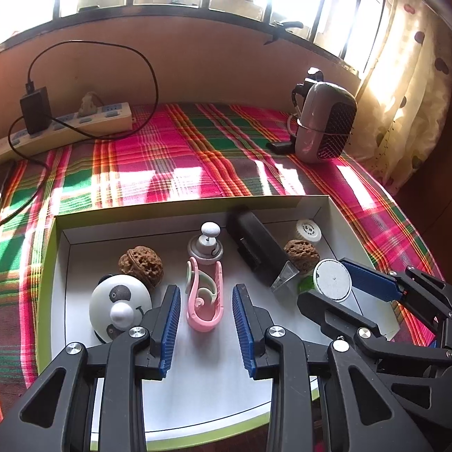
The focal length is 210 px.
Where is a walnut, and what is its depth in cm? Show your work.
Pixel: (140, 264)
Edges: (125, 253), (162, 278)
Apparent size = √((162 − 125)² + (278 − 253)²) = 45 px
Physical size ≈ 2.9 cm
Distance = focal length × physical size ÷ apparent size = 210 × 2.9 ÷ 45 = 13.5 cm
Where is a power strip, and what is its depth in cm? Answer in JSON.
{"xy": [66, 129], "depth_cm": 22.9}
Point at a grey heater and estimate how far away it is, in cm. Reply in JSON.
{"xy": [324, 122], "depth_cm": 22.5}
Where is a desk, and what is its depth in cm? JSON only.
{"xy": [192, 156], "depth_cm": 25.0}
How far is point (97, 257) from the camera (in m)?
0.148
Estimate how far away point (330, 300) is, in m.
0.101
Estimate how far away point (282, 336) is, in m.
0.074
